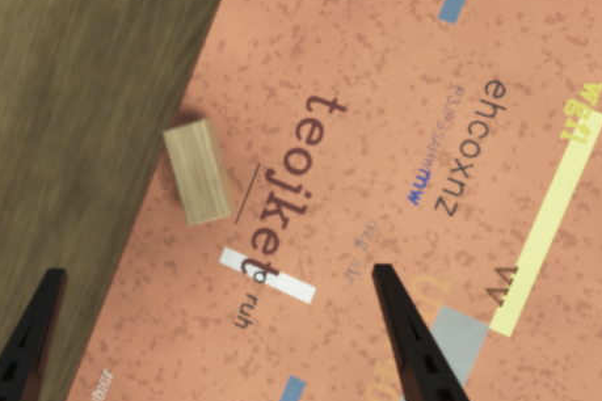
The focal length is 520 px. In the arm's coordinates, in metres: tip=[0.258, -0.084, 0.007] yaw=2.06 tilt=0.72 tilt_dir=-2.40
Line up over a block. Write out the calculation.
Block: at (200, 172)
Going straight down, the gripper lands at: (264, 220)
Offset right in the image ≈ -0.025 m
Offset up in the image ≈ 0.021 m
Image right, in the arm's axes = (cos(yaw), sin(yaw)) = (cos(2.06), sin(2.06)) = (-0.470, 0.883)
Image up, in the arm's axes = (-sin(yaw), cos(yaw)) = (-0.883, -0.470)
Move = offset right × image right + offset up × image up = -0.025 × (-0.470, 0.883) + 0.021 × (-0.883, -0.470) = (-0.007, -0.032) m
Goal = tip + move = (0.258, -0.084) + (-0.007, -0.032) = (0.251, -0.116) m
Length of the move = √((-0.007)² + (-0.032)²) = 0.033 m
Lined up before moving (within 0.02 m)? 0.033 ≥ 0.02, so no
